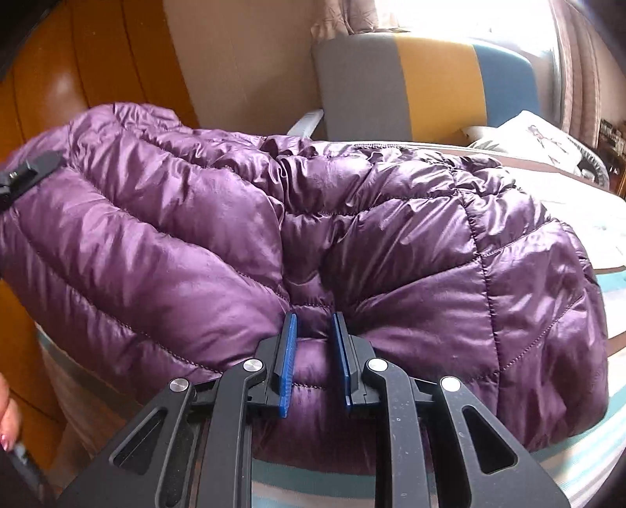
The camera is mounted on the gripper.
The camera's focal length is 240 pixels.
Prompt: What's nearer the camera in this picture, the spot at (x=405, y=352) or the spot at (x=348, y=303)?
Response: spot at (x=405, y=352)

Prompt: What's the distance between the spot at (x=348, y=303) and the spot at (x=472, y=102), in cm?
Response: 107.1

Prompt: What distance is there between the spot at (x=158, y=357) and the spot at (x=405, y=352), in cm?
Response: 11.3

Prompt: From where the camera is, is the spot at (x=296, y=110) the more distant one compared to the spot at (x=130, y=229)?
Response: yes

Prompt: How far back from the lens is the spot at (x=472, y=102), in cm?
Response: 65.7

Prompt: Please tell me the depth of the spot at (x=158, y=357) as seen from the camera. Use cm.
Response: 9.2

